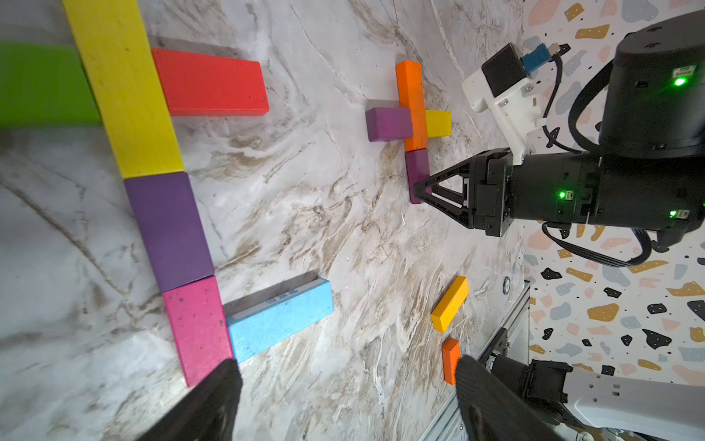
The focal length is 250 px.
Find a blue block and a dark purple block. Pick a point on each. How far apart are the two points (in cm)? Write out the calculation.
Blue block: at (263, 325), depth ≈ 18.0 cm
Dark purple block: at (160, 195), depth ≈ 13.6 cm
Gap in the image plane ≈ 9.3 cm
Depth gap = 18.0 − 13.6 = 4.4 cm
Total distance = √(gap in the image plane² + depth gap²) = √(9.3² + 4.4²) = 10.3 cm
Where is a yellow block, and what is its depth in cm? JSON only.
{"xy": [106, 22], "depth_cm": 11.9}
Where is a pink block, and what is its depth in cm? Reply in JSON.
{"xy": [194, 307], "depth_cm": 15.0}
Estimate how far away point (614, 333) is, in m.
0.600
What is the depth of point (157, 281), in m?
0.138
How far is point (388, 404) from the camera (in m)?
0.307
